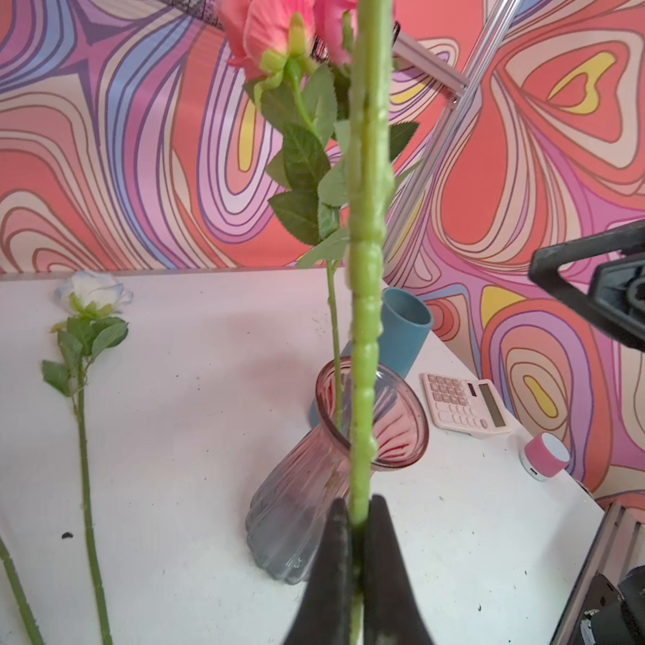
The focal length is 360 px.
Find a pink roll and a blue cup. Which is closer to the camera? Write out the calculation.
Pink roll: at (545, 455), depth ≈ 61.7 cm
Blue cup: at (398, 319), depth ≈ 40.7 cm
Comparison: 40.7 < 61.7
Closer: blue cup
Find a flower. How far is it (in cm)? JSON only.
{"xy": [93, 296], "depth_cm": 46.8}
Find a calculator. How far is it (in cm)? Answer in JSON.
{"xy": [466, 406], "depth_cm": 66.7}
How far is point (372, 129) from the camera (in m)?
0.057
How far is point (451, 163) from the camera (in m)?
0.863
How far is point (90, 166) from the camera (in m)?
0.503
